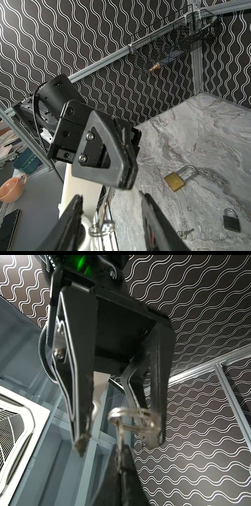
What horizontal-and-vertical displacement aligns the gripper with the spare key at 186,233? Right 21.5 cm and down 35.6 cm.
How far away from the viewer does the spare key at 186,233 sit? About 39.7 cm.
